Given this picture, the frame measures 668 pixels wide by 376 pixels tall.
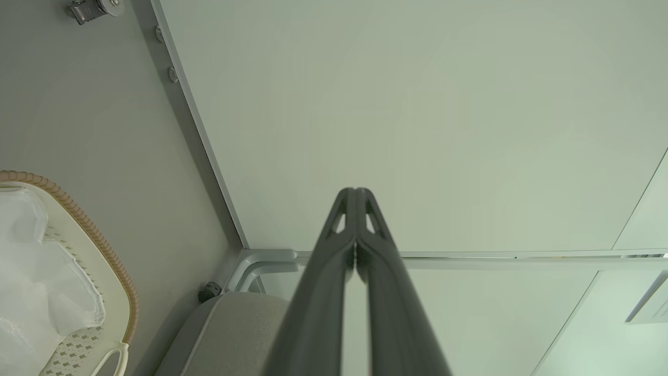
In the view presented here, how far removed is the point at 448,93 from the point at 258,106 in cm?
41.1

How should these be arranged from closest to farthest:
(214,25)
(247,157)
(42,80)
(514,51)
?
(42,80) < (514,51) < (214,25) < (247,157)

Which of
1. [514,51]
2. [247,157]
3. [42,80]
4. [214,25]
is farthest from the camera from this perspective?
[247,157]

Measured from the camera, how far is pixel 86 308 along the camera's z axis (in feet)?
1.33

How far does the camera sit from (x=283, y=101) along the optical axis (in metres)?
0.64

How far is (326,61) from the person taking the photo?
574 mm

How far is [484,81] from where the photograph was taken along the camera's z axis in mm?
536

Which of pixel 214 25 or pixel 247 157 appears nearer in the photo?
pixel 214 25

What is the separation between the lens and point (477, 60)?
0.52m

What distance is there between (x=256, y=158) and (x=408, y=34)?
443 mm

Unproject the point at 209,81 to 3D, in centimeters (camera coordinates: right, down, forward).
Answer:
(-28.5, -24.7, 66.7)

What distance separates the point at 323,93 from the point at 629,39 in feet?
1.87

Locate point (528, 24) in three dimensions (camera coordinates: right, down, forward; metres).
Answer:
(0.344, -0.291, 0.479)

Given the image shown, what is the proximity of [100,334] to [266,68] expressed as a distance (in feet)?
1.82

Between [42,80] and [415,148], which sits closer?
[42,80]

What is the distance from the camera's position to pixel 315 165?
2.278 feet

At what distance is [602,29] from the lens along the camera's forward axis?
460 millimetres

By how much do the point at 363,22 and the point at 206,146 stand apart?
0.47m

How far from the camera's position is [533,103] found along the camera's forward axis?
536 millimetres

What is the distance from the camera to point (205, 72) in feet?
2.16

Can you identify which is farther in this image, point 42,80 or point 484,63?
point 484,63

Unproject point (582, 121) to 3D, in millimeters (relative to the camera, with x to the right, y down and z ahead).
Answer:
(503, -135, 535)

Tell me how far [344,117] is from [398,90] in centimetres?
12.6
